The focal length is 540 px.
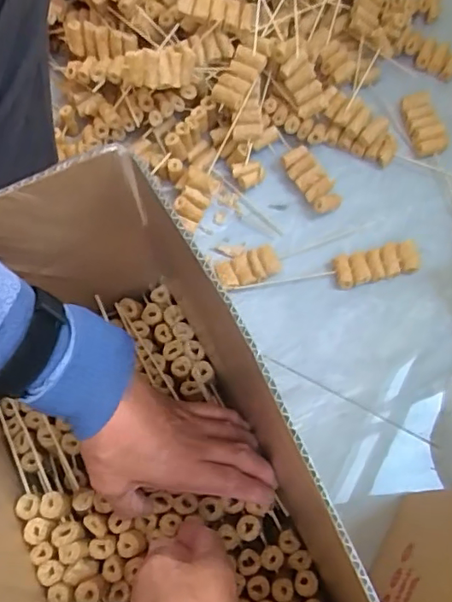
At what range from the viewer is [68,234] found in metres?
0.403

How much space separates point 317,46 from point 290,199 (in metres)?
0.214

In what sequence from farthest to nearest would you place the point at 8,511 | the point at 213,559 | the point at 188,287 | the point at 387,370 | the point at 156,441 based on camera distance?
1. the point at 387,370
2. the point at 188,287
3. the point at 8,511
4. the point at 156,441
5. the point at 213,559

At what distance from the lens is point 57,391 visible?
33.8 centimetres

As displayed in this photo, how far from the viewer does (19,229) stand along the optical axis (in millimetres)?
370

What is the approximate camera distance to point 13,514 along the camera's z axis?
42.4 centimetres

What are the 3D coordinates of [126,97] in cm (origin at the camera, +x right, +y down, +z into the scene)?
(-12.7, -25.7, 70.8)

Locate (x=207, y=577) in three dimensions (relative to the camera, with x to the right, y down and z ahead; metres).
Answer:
(-0.011, 0.164, 0.313)

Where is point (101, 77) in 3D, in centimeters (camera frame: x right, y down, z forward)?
(-15.6, -27.9, 70.0)

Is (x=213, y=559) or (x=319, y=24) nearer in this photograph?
(x=213, y=559)

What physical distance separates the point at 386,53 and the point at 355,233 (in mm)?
278

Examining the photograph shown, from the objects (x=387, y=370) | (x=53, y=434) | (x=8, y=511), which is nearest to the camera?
(x=8, y=511)

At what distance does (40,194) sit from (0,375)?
0.380ft

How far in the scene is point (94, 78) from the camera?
27.47 inches

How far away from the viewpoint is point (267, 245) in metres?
0.677

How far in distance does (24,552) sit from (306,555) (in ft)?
0.737

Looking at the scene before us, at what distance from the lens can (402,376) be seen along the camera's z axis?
2.028 feet

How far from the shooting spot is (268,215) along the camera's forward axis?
70.1 cm

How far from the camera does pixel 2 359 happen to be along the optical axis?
1.061 feet

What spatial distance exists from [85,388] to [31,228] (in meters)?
0.117

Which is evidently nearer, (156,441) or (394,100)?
(156,441)

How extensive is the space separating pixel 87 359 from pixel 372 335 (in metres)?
0.397
